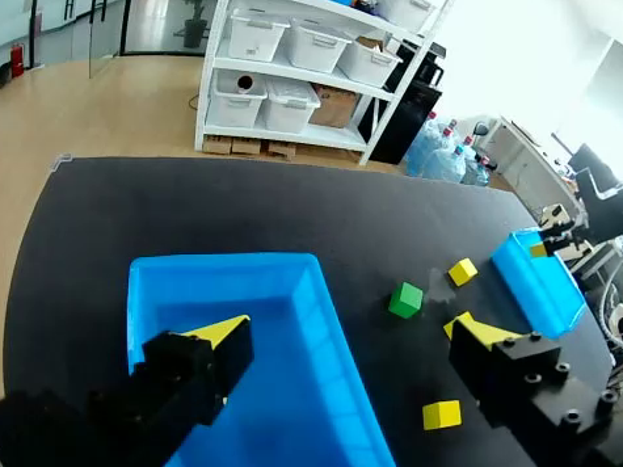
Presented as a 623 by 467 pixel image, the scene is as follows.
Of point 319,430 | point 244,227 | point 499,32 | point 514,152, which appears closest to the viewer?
point 319,430

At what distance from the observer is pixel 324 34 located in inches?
44.02

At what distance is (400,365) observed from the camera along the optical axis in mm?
280

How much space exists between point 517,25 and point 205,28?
121.95 inches

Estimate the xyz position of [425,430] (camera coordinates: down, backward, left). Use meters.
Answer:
(0.223, -0.230, -0.116)

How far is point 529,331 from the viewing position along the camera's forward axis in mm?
363

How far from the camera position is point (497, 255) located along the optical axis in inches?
17.36

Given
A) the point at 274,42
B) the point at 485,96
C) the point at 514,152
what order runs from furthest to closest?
the point at 514,152, the point at 485,96, the point at 274,42

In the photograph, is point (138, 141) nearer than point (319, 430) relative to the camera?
No

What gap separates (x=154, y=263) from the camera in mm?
202

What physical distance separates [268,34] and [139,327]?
1.334m

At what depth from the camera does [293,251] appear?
340 mm

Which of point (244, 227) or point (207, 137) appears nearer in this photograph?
point (244, 227)

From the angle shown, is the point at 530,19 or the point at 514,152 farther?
the point at 514,152

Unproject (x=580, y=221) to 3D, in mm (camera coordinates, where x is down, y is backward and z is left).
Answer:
(-13, -259, -388)

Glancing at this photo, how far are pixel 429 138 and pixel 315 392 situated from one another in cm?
191.1

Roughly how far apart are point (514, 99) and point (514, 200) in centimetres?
245.2

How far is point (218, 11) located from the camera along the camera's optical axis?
36.05 inches

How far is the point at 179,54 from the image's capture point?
7.331 feet

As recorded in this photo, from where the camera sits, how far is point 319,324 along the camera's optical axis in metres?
0.242

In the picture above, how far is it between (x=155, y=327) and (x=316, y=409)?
0.569 ft

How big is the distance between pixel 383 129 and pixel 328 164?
0.426 m

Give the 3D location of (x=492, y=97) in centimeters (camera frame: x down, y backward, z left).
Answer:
(-139.6, -212.2, -181.0)
